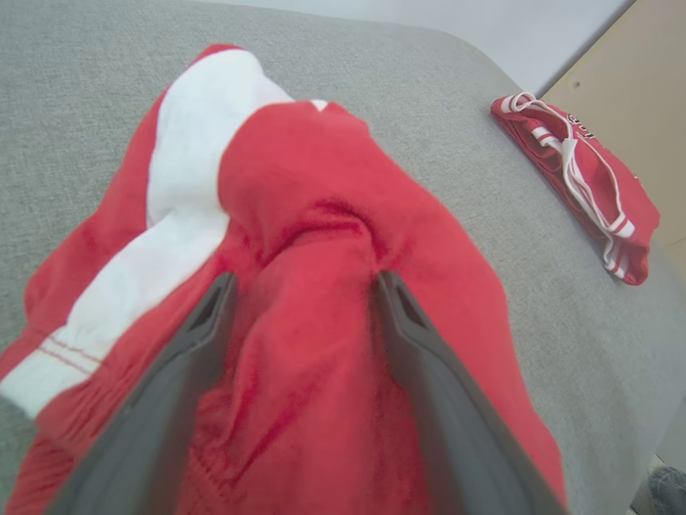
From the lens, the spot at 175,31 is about 9.4 inches away.
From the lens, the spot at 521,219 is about 11.1 inches away.
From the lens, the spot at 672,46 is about 32.3 inches away.
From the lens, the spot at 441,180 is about 10.1 inches away.
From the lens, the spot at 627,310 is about 11.9 inches away.
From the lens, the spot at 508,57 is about 35.0 inches away.
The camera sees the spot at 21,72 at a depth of 6.2 inches.
